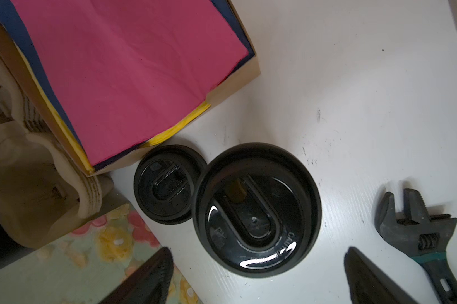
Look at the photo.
Right or left: which way to slide the gripper toward the black domed lid near (169, 170)?

Left.

How far forward along the approach axis does the black domed lid near (169, 170) sit relative to the gripper's fingertips? A rough figure will do.

~5 inches.

